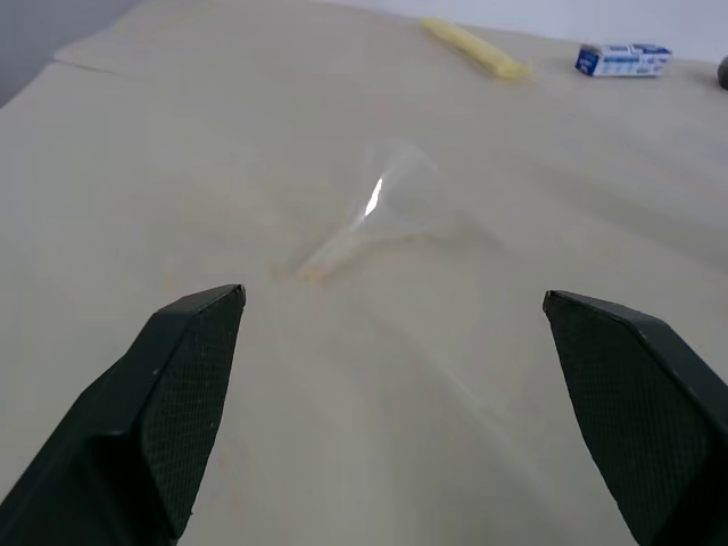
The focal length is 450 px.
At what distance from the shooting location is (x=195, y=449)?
0.232 ft

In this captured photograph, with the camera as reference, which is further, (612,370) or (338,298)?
(338,298)

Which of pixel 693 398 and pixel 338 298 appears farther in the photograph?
pixel 338 298

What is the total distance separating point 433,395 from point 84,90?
12.39 inches

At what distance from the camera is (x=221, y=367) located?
84 millimetres

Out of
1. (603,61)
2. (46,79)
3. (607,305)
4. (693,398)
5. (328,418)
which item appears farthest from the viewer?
(603,61)

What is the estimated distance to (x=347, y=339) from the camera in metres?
0.177

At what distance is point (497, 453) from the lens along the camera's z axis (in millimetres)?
146

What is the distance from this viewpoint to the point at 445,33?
1.846 feet

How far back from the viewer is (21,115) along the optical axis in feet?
0.890

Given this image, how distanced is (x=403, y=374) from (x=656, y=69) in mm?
632

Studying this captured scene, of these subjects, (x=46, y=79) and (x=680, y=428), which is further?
(x=46, y=79)

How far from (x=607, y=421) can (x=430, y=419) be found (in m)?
0.085

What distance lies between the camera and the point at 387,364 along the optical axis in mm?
171

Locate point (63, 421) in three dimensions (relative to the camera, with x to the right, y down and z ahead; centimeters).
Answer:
(-3.9, 1.9, 5.8)

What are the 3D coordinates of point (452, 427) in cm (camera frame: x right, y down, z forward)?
(3.0, 5.3, 15.4)

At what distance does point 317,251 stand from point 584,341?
14.5 centimetres

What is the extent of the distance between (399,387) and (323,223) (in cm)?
10.0

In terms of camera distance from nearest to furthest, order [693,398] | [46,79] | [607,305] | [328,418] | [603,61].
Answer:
1. [693,398]
2. [607,305]
3. [328,418]
4. [46,79]
5. [603,61]

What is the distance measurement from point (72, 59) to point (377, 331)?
13.39 inches

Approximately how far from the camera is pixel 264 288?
191 mm

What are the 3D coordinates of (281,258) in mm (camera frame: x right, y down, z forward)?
(-38, -7, 206)

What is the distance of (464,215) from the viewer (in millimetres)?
256
